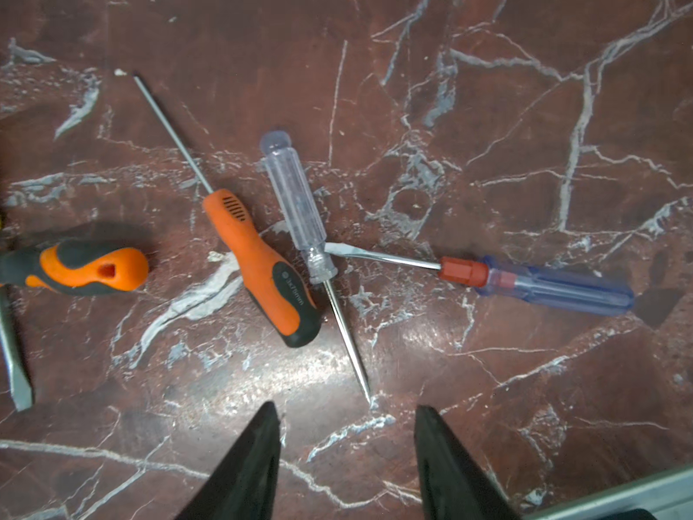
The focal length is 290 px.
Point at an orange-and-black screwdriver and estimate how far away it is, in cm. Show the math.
Location: (78, 268)
Endpoints: (55, 245), (55, 291)
Span in pixels = 291 - 245 = 46 px
Real span ≈ 2.1 cm
Depth = focal length × real span / span in pixels = 290 × 2.1 / 46 = 13.2 cm
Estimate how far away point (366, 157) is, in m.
0.159
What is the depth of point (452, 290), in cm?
16.7
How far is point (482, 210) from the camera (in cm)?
16.4
